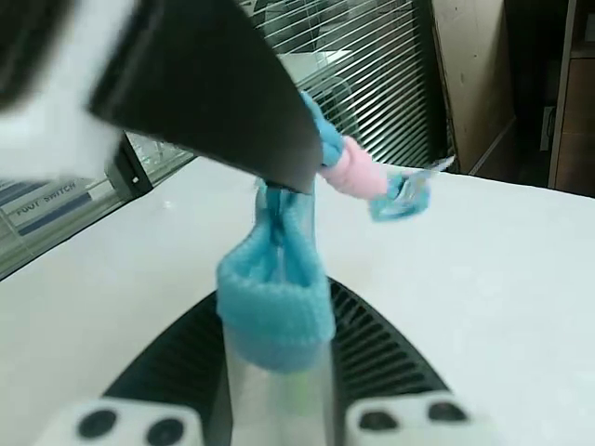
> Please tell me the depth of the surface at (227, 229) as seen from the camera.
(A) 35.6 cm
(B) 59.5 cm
(A)
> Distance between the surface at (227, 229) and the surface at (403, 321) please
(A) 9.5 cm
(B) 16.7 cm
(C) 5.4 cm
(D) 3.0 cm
(B)
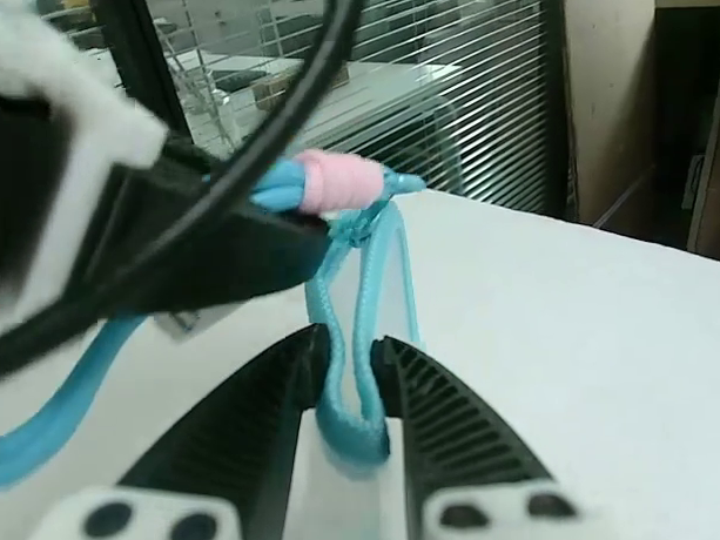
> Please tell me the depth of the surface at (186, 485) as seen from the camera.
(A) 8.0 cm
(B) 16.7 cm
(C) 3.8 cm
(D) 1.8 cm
(A)
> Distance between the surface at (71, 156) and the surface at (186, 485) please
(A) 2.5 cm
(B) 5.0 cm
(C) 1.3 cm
(B)
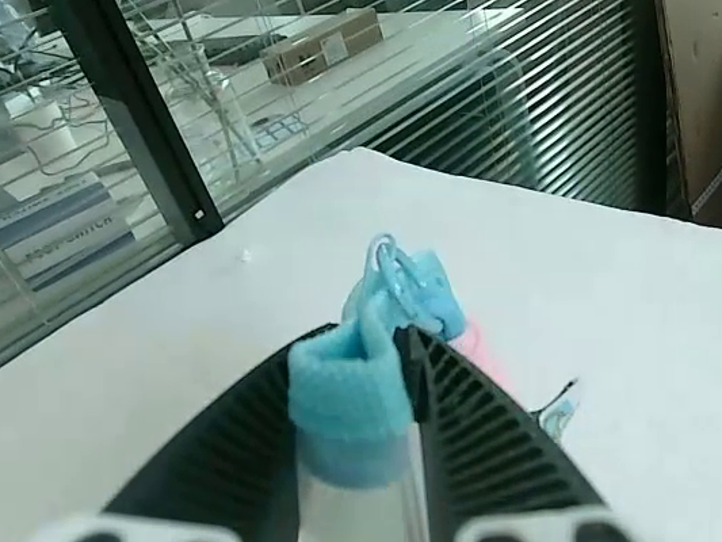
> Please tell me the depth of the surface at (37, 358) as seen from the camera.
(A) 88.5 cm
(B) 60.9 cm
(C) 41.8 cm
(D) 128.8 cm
(C)
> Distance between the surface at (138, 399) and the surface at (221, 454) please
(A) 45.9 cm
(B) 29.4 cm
(B)
